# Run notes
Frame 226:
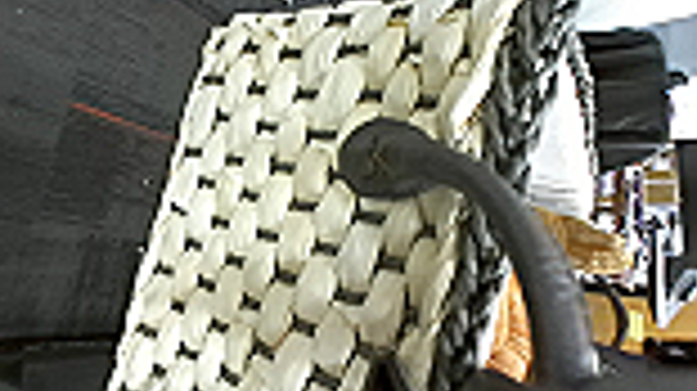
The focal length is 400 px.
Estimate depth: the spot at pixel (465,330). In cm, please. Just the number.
11.9
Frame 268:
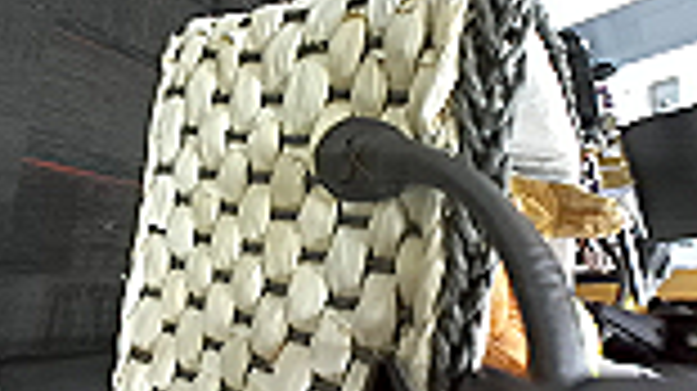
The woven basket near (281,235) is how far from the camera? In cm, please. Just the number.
16.1
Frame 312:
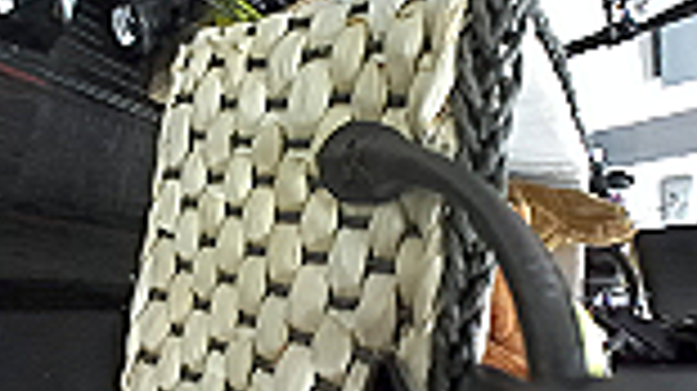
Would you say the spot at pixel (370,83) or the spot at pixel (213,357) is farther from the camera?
spot at pixel (213,357)
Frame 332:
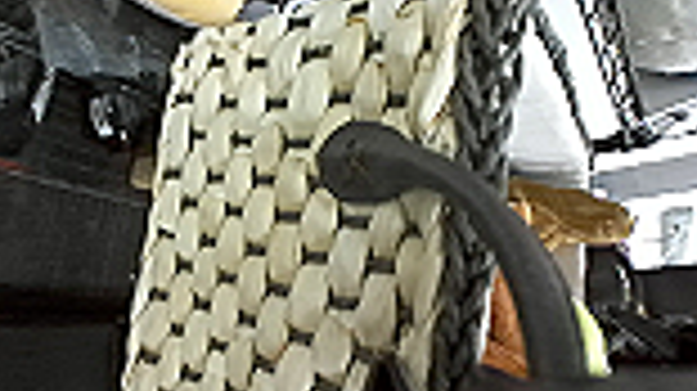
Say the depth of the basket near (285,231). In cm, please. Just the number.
16.3
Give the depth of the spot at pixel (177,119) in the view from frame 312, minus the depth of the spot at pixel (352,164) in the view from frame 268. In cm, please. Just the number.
6.9
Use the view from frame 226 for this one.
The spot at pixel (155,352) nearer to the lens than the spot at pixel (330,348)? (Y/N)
N.
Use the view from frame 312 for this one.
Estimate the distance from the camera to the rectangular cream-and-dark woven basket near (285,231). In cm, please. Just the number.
16.4
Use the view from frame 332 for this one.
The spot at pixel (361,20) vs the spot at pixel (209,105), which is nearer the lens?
spot at pixel (361,20)
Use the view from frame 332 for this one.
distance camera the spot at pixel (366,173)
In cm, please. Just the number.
13.6
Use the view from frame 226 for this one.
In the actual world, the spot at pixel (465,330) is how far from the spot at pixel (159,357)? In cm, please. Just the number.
15.1
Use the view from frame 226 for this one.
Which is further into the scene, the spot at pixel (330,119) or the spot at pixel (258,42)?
spot at pixel (258,42)
